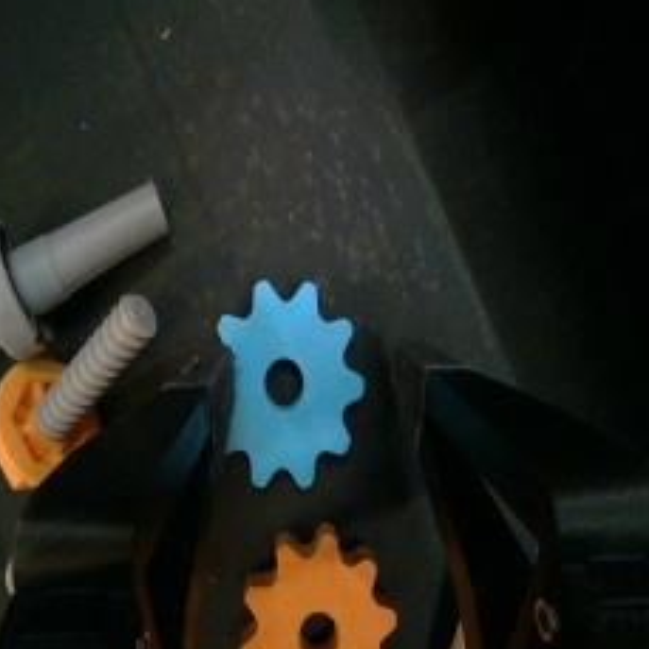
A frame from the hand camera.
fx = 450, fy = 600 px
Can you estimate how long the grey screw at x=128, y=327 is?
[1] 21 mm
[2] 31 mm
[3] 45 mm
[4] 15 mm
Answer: [3] 45 mm
